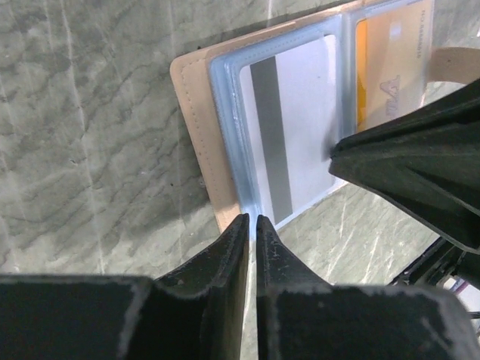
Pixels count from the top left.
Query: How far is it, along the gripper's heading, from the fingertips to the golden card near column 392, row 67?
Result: Something like 8.4 centimetres.
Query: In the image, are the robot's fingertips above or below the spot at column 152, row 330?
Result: In the image, the robot's fingertips are above the spot at column 152, row 330.
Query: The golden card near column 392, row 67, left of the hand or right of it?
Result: Easy: right.
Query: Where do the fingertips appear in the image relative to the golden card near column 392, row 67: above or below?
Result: The fingertips appear below the golden card near column 392, row 67 in the image.
